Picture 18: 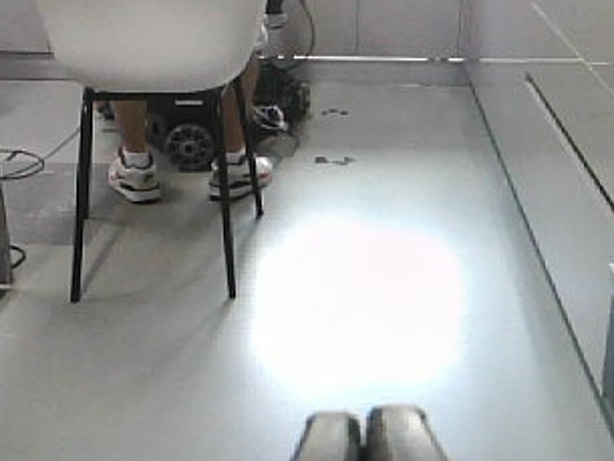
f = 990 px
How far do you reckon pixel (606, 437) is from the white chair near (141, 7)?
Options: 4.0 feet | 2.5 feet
4.0 feet
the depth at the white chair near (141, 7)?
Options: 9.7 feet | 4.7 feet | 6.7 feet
6.7 feet
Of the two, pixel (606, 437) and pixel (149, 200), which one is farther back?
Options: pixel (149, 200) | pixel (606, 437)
pixel (149, 200)
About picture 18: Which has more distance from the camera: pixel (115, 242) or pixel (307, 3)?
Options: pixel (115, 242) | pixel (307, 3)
pixel (307, 3)
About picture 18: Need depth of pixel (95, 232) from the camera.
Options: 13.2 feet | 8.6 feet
8.6 feet
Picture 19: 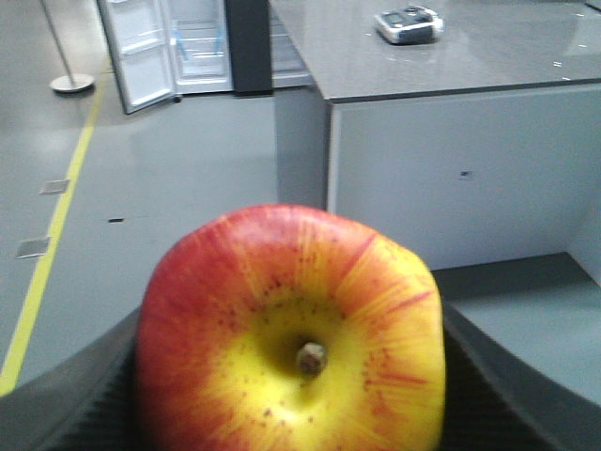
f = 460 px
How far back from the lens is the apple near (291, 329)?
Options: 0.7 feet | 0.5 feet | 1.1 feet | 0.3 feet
0.3 feet
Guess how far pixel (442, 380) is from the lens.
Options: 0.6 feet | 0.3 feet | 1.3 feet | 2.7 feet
0.3 feet
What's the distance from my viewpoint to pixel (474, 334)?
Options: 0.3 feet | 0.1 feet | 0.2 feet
0.3 feet
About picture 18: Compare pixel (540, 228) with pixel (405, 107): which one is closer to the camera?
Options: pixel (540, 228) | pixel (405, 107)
pixel (540, 228)
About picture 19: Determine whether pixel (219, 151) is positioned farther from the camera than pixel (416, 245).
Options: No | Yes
Yes
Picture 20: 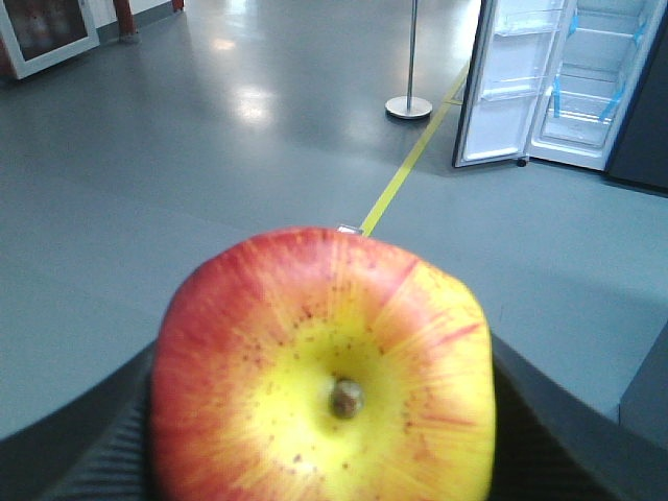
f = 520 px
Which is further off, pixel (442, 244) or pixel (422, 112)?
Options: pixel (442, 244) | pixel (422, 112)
pixel (422, 112)
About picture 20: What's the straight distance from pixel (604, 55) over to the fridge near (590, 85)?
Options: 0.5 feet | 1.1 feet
0.5 feet
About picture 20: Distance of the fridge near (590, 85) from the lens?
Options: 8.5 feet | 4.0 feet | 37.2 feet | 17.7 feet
8.5 feet
